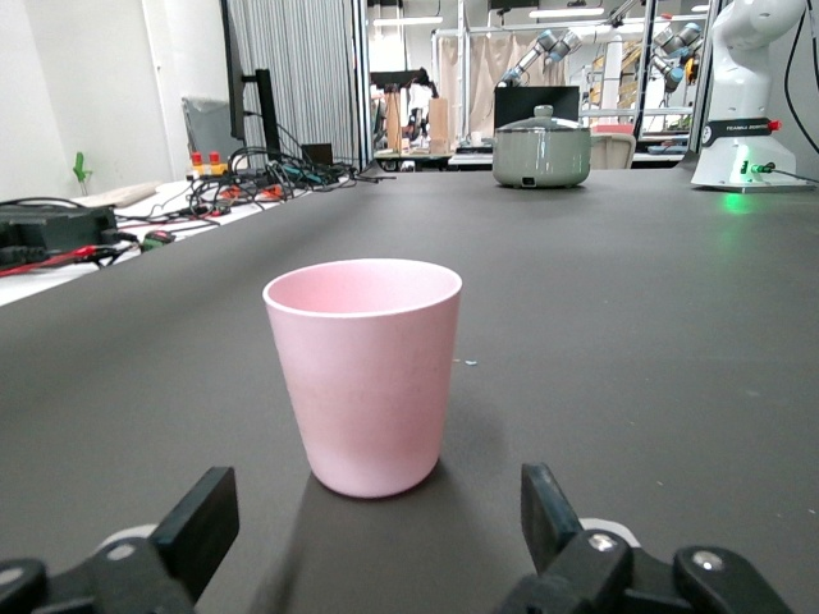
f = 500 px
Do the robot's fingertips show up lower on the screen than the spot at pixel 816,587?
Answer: no
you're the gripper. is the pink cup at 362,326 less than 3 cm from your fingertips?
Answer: no
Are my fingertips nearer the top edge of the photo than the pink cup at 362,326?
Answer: no
